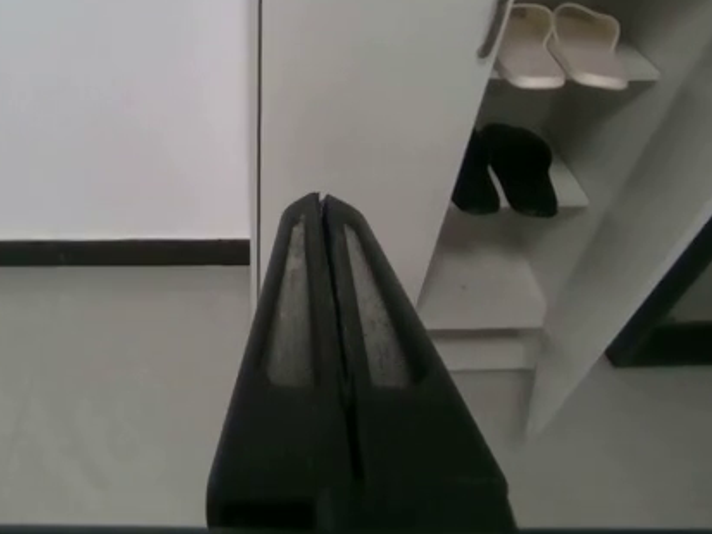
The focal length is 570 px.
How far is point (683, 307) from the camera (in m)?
1.014
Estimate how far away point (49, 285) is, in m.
1.257
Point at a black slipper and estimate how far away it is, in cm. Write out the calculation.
Location: (521, 155)
Edges: (498, 180), (550, 157)
Size in the image = √((550 − 498)² + (180 − 157)²) = 57 px
Real size ≈ 10.2 cm
Distance from the camera = focal length × real size / size in the image = 570 × 10.2 / 57 = 102.0 cm
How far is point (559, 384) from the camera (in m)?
1.045
